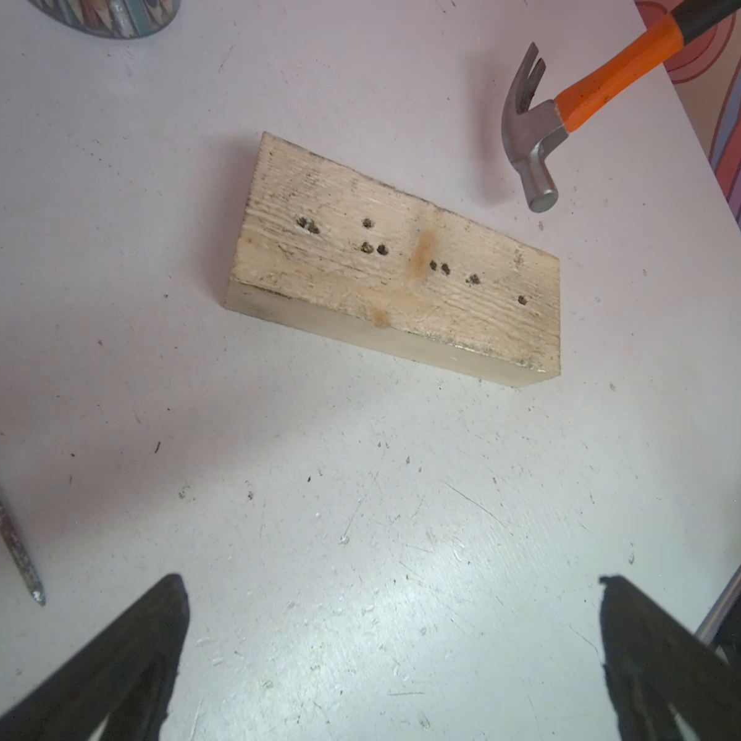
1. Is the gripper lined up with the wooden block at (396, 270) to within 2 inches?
yes
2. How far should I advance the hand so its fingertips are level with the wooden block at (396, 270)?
16.1 centimeters
